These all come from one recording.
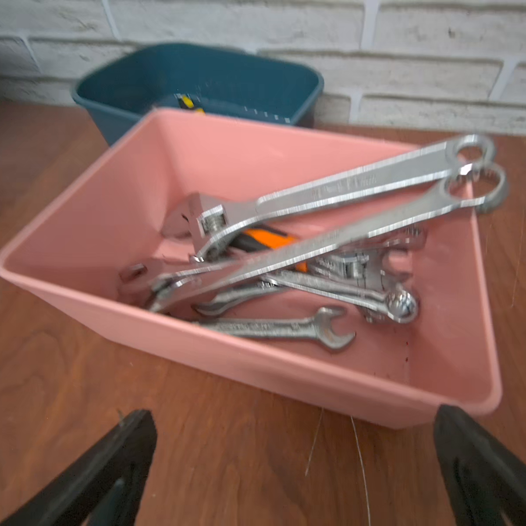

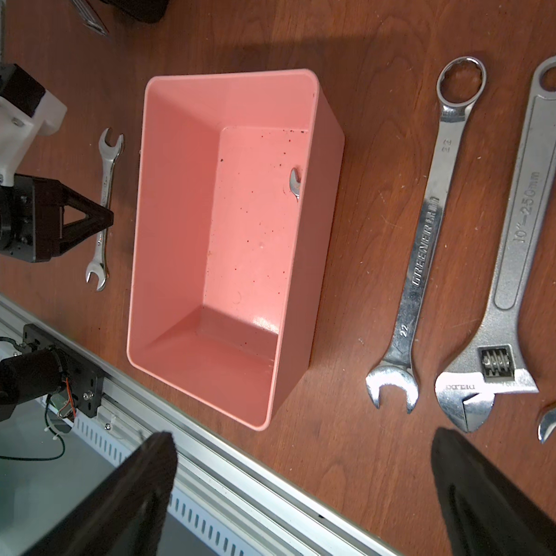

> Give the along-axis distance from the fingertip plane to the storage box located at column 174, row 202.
~0.219 metres.
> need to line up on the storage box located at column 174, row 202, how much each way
Left 0.127 metres, then up 0.016 metres.
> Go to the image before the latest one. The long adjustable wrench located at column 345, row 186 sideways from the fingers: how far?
Right 0.029 metres.
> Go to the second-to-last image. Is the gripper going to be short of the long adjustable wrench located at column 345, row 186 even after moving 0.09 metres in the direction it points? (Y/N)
Y.
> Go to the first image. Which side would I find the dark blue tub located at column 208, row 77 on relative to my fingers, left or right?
Left.
